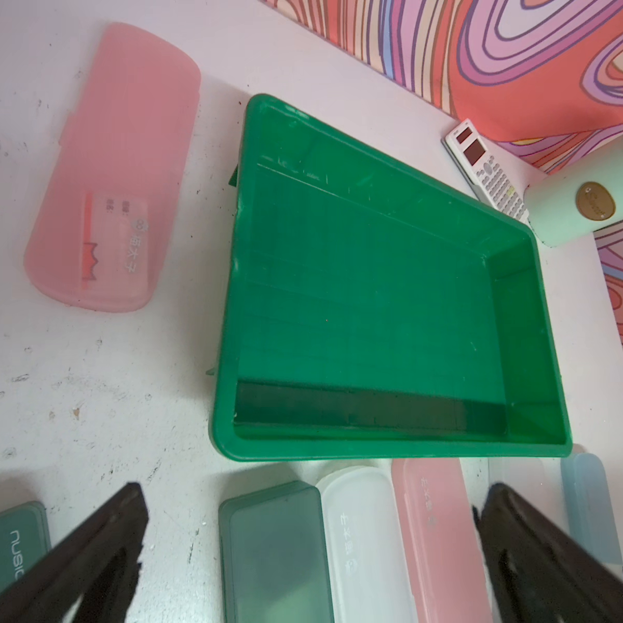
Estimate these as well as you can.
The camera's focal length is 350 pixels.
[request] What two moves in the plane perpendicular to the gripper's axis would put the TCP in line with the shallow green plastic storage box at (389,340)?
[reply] right: 3.0 in, down: 3.8 in
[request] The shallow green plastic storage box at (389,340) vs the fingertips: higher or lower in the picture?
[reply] higher
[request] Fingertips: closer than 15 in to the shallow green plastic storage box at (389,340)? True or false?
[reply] true
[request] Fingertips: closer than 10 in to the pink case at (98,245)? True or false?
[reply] true
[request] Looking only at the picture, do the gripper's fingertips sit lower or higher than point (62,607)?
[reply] higher
